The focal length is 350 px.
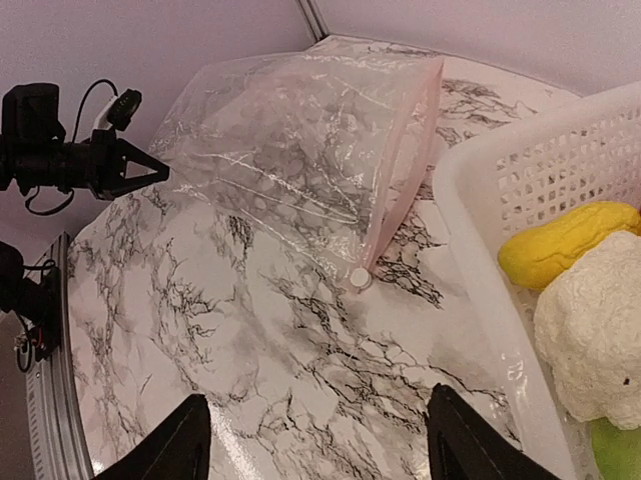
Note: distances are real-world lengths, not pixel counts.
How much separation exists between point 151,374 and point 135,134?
0.502 meters

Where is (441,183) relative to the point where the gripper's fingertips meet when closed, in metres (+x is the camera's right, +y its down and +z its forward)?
(0.071, -0.082, 0.088)

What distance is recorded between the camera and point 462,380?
0.686 feet

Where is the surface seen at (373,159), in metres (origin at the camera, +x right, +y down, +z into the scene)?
(0.067, -0.085, 0.368)

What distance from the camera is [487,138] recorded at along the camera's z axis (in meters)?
0.186

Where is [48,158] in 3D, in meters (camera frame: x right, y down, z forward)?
(-0.312, -0.093, 0.318)

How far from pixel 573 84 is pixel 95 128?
59.8 centimetres

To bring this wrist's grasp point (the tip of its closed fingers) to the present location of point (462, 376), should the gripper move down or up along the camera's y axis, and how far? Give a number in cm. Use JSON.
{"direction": "down", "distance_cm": 4.5}

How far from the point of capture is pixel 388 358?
24.1 centimetres

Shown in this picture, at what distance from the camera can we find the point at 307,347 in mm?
271

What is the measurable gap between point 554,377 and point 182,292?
355 mm

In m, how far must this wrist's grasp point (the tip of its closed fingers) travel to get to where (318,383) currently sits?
0.167

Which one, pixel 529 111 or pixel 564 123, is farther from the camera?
pixel 529 111

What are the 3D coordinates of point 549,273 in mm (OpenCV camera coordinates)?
(153, 23, 186)

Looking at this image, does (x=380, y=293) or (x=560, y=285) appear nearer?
(x=560, y=285)

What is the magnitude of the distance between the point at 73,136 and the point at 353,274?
1.819 ft

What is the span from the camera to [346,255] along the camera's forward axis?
310 mm

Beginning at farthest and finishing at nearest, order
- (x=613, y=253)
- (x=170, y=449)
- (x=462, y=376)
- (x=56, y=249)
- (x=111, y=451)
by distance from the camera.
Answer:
1. (x=56, y=249)
2. (x=111, y=451)
3. (x=462, y=376)
4. (x=613, y=253)
5. (x=170, y=449)

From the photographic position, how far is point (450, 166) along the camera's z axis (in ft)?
0.608

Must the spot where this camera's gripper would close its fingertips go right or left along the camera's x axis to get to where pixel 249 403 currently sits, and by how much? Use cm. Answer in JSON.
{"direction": "left", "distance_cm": 5.2}

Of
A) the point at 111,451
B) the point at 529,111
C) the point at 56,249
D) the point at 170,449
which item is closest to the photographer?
the point at 170,449

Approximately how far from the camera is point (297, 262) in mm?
326

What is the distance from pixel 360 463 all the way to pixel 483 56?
1.715 ft

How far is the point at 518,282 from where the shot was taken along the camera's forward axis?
207mm

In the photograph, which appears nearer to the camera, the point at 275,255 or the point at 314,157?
the point at 275,255

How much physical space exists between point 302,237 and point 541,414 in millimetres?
270

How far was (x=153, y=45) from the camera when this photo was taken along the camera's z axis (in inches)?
21.53
